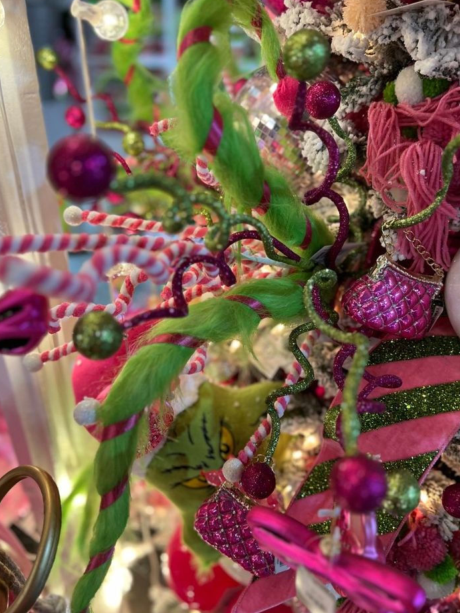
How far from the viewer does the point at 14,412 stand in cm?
76

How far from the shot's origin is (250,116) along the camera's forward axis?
2.17 ft

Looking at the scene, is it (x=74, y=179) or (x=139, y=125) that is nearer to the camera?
(x=74, y=179)

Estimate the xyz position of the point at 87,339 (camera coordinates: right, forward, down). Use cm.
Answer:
(-10, 37, 2)

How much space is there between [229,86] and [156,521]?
79 cm

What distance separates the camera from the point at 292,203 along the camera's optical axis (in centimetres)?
50

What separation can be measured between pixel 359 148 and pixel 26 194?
0.40 metres

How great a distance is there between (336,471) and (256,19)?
1.25 feet

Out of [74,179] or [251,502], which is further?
[251,502]

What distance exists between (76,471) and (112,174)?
0.61m

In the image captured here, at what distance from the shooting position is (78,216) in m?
0.56

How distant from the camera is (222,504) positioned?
22.1 inches

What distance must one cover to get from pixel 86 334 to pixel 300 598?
0.25m

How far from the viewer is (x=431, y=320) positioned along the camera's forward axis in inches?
22.5

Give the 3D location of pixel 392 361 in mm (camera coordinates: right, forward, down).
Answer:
(171, 576, 58)

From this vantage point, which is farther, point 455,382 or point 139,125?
point 139,125

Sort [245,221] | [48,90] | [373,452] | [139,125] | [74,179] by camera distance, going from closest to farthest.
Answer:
[74,179]
[245,221]
[373,452]
[139,125]
[48,90]

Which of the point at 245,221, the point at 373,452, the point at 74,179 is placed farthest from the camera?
the point at 373,452

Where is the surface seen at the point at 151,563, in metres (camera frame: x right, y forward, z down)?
(-0.15, 1.02, 0.48)

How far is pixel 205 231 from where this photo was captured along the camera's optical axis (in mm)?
573

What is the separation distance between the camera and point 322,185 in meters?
0.50

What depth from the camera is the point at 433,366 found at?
562 mm

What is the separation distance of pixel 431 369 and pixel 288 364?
232 mm
